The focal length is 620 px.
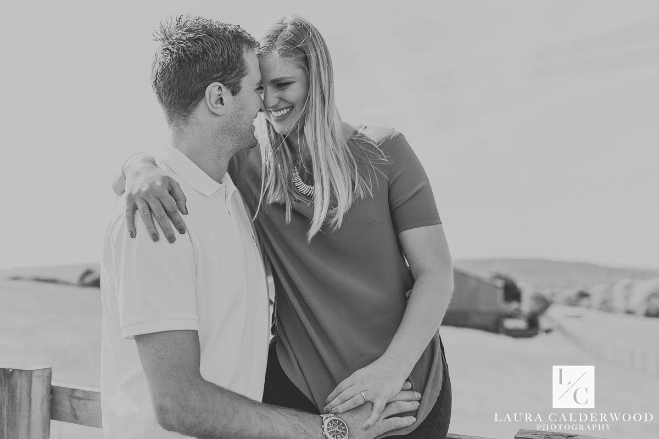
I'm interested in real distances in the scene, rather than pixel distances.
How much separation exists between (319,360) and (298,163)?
0.68 m

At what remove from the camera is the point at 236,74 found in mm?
1930

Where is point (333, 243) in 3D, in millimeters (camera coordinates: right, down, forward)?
(12, 79, 2041)

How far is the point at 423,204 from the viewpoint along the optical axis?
6.70 feet

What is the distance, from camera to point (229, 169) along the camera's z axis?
2297 millimetres

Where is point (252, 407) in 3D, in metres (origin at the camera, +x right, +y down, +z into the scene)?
(-0.21, 0.51, 1.67)

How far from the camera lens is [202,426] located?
5.18ft

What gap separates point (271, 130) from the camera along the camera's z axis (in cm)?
227

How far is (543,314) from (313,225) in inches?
2306

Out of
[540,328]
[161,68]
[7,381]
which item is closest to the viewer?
[161,68]

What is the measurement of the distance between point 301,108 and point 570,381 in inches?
175

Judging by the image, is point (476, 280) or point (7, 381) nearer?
point (7, 381)

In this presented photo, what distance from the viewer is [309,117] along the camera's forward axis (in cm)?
211

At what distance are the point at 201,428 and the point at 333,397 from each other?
0.45 metres

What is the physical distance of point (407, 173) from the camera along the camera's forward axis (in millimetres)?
2076

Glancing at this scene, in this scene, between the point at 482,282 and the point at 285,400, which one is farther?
the point at 482,282

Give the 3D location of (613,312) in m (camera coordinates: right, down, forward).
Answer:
(23.86, 7.83, 51.81)

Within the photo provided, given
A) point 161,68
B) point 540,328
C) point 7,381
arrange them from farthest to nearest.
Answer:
point 540,328, point 7,381, point 161,68

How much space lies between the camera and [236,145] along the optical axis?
1981mm

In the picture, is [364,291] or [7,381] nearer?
[364,291]

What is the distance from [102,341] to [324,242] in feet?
2.46

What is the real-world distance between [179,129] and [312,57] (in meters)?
0.55

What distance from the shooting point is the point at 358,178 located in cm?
204
